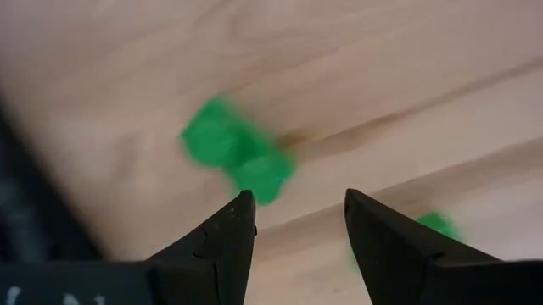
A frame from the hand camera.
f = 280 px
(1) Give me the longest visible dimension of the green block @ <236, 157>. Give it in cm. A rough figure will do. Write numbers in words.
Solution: seven centimetres
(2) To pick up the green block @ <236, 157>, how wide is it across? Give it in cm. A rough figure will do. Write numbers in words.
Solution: four centimetres
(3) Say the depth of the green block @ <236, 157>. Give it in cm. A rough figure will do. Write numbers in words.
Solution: eighteen centimetres
